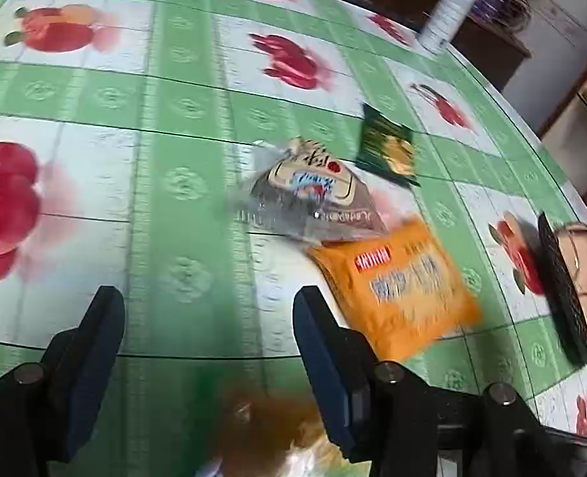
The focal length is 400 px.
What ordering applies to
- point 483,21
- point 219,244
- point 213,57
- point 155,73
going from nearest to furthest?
point 219,244 < point 155,73 < point 213,57 < point 483,21

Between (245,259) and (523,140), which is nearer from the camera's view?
(245,259)

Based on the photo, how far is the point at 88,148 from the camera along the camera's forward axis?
0.200 m

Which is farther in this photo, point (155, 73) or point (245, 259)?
point (155, 73)

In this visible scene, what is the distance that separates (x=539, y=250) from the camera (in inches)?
13.91

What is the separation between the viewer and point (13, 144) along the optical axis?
0.178 meters

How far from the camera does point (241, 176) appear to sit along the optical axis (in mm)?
236

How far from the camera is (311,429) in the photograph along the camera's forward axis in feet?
0.555

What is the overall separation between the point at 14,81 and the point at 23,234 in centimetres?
12.4

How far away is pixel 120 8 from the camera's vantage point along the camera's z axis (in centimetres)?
29.6

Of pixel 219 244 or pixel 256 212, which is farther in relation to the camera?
pixel 256 212

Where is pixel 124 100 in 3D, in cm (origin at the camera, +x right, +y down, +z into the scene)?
(-10.8, -9.0, 23.2)

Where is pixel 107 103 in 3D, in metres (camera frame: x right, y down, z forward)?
(-0.117, -0.086, 0.224)

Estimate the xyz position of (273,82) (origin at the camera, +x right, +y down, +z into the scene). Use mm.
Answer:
(-14, -127, 312)

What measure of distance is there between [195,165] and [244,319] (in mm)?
97

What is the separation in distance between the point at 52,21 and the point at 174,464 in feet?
1.078

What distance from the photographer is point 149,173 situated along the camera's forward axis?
0.208 m

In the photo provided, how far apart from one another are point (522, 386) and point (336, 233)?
0.628 feet

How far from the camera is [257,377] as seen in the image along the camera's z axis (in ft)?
0.569

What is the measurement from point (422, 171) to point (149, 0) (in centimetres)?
30.4

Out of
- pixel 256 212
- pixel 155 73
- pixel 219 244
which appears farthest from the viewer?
pixel 155 73

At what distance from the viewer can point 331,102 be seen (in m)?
0.333

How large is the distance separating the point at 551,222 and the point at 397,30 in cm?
36.9
